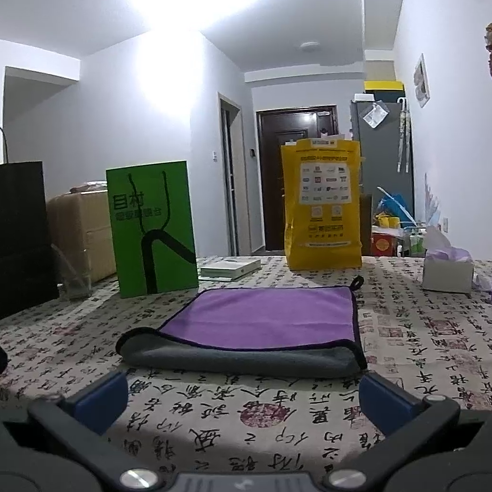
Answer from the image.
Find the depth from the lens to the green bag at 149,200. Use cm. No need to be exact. That's 69 centimeters.
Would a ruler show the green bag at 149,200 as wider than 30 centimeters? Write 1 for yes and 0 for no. 0
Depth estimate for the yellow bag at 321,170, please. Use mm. It's 742 millimeters away.
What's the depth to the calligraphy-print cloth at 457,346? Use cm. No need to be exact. Somewhere near 39 centimeters.
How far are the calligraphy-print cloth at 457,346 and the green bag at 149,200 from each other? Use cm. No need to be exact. 61 centimeters
